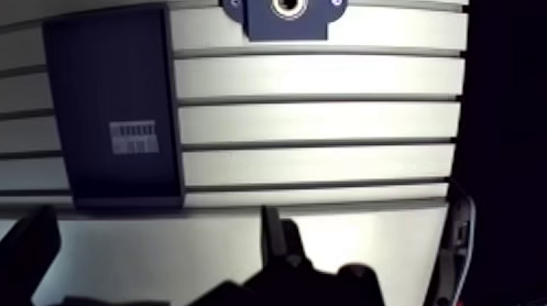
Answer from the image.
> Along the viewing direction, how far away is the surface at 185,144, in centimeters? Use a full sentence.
The distance from the camera to the surface at 185,144 is 44.5 cm.
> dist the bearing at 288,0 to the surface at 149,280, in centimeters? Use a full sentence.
The distance separating the bearing at 288,0 and the surface at 149,280 is roughly 36.7 cm.
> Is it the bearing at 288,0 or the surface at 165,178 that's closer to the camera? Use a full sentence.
Depth-wise, of the bearing at 288,0 and the surface at 165,178, the nearer is the bearing at 288,0.
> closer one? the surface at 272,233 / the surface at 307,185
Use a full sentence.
Between the surface at 272,233 and the surface at 307,185, the one more in the foreground is the surface at 272,233.
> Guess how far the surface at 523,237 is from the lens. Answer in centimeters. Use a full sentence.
The estimated depth of the surface at 523,237 from the camera is 174.8 cm.
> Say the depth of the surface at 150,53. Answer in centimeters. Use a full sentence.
Seen from the camera, the surface at 150,53 lies at a depth of 39.3 cm.
